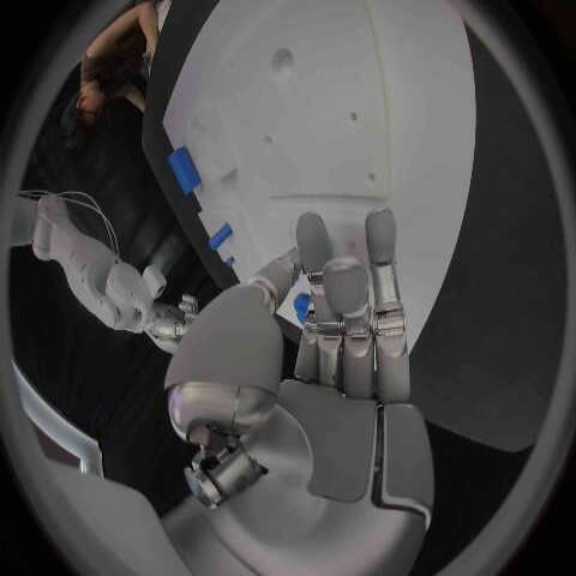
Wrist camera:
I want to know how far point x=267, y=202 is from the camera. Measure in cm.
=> 16.2 centimetres
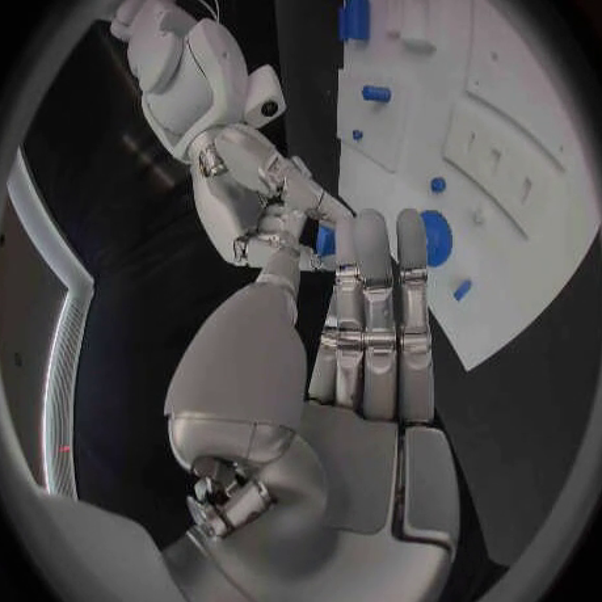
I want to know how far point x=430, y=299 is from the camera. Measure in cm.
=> 21.5 centimetres
